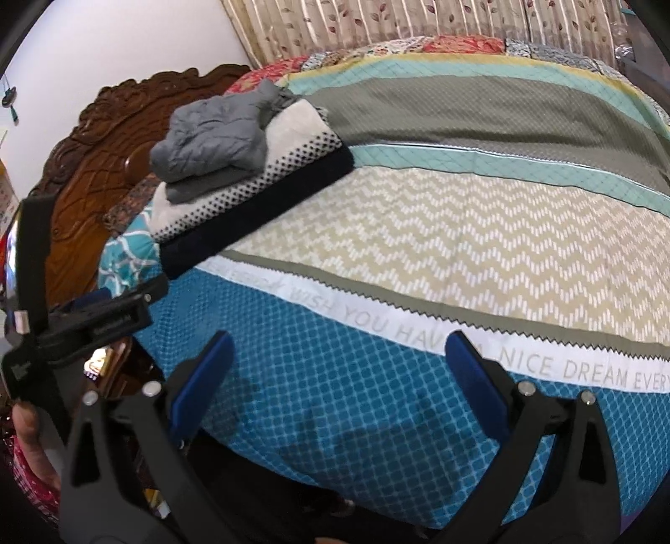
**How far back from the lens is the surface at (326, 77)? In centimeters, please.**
60.9 cm

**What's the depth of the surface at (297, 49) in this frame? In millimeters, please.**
920 mm

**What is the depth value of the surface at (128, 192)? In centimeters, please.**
66.9 cm

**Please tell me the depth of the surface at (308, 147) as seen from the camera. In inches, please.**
16.9 in

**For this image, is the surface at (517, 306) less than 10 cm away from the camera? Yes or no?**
No

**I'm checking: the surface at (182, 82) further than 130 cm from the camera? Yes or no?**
No

